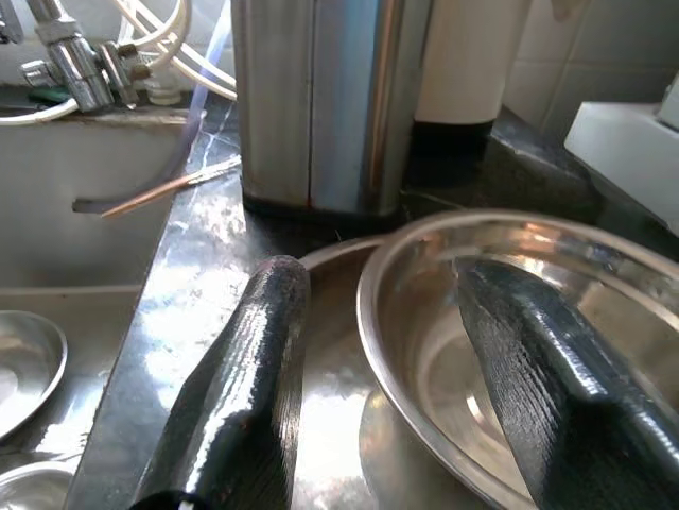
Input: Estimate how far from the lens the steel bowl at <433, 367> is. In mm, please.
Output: 172 mm.
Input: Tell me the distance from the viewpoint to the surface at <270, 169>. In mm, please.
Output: 268 mm.
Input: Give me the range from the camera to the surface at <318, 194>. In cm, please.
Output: 26.7 cm.
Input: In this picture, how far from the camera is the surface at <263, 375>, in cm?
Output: 6.1 cm.
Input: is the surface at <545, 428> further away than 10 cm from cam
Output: Nope.
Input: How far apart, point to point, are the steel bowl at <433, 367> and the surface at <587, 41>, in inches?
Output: 20.4 in.
